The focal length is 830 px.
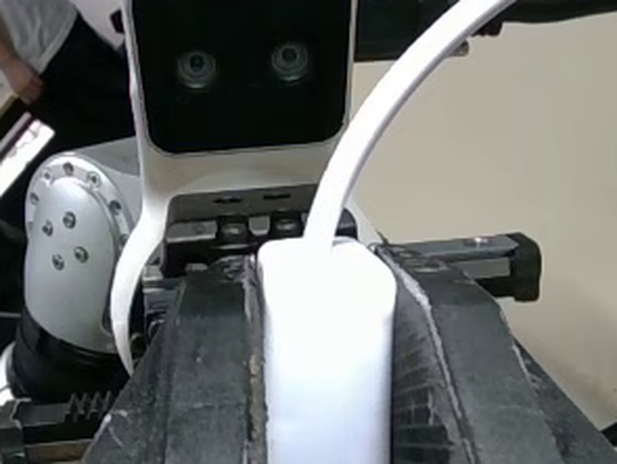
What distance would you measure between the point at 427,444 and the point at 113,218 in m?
0.210

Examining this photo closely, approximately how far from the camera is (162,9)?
0.146m

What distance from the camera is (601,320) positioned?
0.311 metres

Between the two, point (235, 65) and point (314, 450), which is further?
point (235, 65)

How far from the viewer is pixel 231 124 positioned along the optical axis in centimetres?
16.6

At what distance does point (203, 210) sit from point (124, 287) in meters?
0.027

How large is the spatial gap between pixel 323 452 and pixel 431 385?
0.012 metres

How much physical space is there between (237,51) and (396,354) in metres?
0.092

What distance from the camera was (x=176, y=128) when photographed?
6.50 inches

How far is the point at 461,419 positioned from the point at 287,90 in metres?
0.107

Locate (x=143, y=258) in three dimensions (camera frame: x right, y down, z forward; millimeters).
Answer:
(-36, 6, 178)

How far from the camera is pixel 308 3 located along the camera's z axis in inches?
5.89

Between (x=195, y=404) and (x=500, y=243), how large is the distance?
0.140m

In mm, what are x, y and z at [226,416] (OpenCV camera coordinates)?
(-6, 14, 65)

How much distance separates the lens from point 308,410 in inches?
2.95

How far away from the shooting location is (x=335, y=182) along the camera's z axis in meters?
0.089

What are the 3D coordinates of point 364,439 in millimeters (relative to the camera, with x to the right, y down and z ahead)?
(5, 19, 76)

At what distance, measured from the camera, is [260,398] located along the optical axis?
66 millimetres

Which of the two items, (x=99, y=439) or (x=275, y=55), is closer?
(x=99, y=439)

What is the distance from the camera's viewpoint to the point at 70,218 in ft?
0.869
